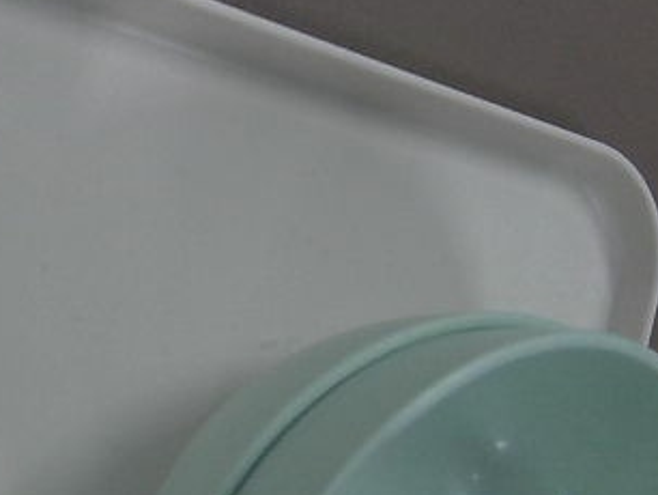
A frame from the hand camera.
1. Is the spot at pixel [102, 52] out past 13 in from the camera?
no
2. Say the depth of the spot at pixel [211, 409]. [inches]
Estimated at 8.9 in.
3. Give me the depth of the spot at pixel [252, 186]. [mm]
225 mm, roughly.
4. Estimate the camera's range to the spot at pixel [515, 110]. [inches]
Its depth is about 10.5 in.
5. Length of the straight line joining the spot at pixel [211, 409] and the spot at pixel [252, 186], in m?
Around 0.052 m, point to point.
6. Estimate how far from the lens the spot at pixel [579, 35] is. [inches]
The camera is 10.9 in from the spot at pixel [579, 35].
